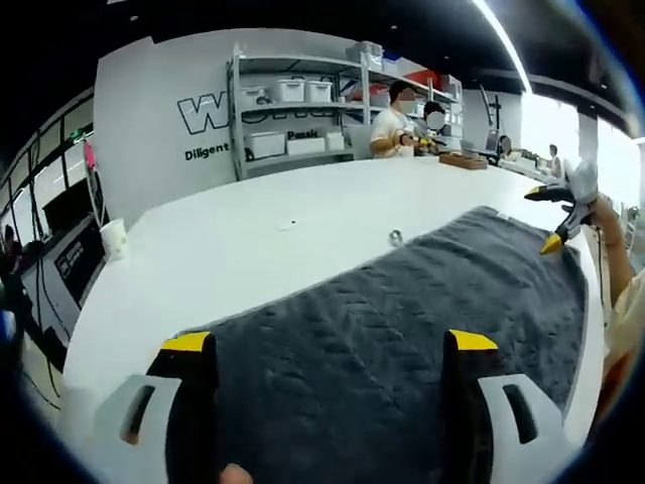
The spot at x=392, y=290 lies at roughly 22.6 centimetres from the camera.
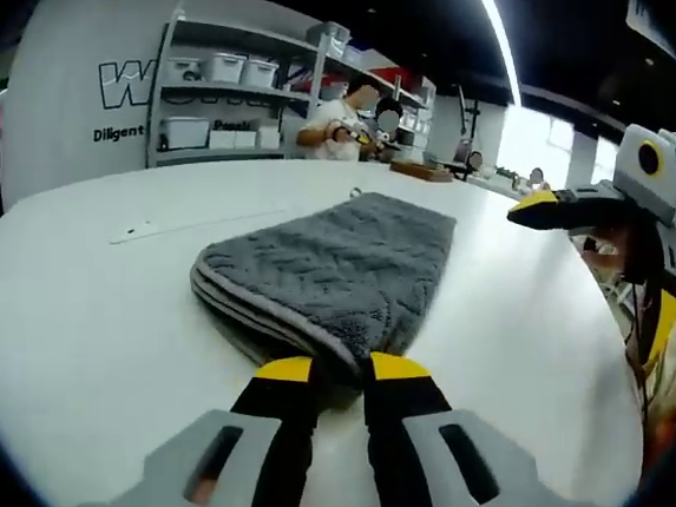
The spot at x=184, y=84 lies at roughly 125.6 centimetres from the camera.
